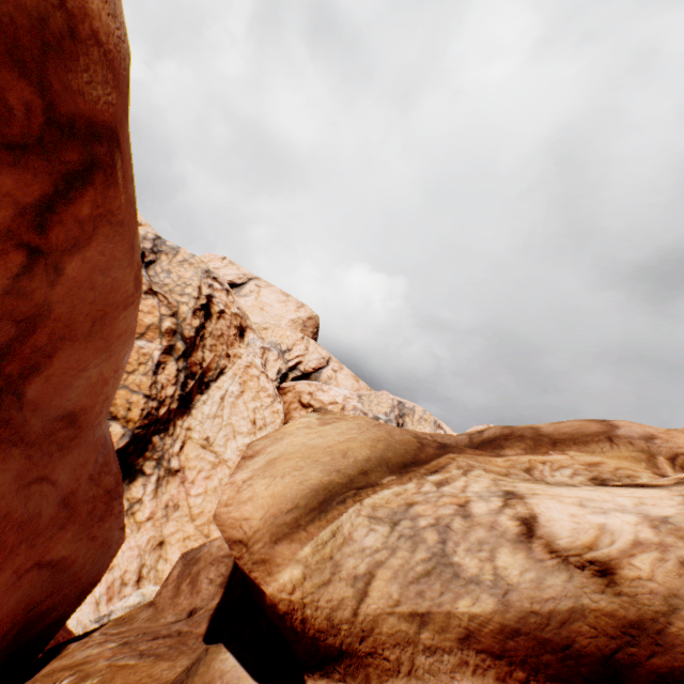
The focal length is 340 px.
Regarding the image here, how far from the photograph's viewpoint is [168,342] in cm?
2420

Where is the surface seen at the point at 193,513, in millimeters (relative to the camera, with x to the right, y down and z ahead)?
(-10151, 11763, 23453)

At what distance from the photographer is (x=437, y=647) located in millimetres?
2896

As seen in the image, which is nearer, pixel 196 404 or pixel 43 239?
pixel 43 239

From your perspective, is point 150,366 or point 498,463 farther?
point 150,366

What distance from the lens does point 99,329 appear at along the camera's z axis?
4.71 metres

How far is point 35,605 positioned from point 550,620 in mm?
7054

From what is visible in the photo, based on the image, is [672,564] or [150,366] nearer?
[672,564]

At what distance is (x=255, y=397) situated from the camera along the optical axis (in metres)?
31.1

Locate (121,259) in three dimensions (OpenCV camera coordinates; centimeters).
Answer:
(-293, -110, 454)

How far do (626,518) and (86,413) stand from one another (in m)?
6.48

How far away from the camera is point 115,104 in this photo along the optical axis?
3719 millimetres

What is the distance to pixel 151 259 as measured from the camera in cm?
2555

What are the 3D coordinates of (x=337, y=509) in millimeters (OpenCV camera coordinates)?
(-49, 1718, 3514)

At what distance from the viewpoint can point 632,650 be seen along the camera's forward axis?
2.36 metres

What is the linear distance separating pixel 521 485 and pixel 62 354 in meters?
6.12

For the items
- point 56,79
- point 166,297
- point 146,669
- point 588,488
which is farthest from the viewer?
point 166,297

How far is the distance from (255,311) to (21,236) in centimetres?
4096

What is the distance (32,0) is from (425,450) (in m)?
6.46

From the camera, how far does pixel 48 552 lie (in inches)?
198

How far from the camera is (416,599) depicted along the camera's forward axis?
2943mm

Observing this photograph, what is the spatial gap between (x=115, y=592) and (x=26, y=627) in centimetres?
1694

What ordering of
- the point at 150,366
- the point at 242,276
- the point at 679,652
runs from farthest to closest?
the point at 242,276 > the point at 150,366 > the point at 679,652
